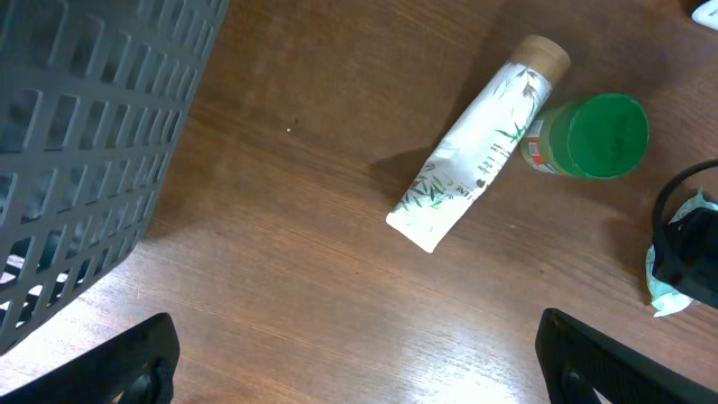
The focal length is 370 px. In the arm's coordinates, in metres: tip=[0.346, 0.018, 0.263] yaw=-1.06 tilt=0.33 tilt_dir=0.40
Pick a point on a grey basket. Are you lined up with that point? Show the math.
Grey basket: at (103, 60)
Spot straight below the gripper: (348, 202)
Gap right in the picture ≈ -0.123 m
Gap up in the picture ≈ 0.092 m
Picture right, in the arm's axes = (cos(yaw), sin(yaw)) = (cos(-1.06), sin(-1.06)) = (0.489, -0.872)
Picture up, in the arm's axes = (-sin(yaw), cos(yaw)) = (0.872, 0.489)
Move = gap right × picture right + gap up × picture up = -0.123 × (0.489, -0.872) + 0.092 × (0.872, 0.489) = (0.020, 0.152) m
Target = tip + move = (0.346, 0.018) + (0.020, 0.152) = (0.366, 0.170) m
Distance to move = √(0.020² + 0.152²) = 0.153 m
Lined up (within 0.02 m)? 0.153 ≥ 0.02, so no
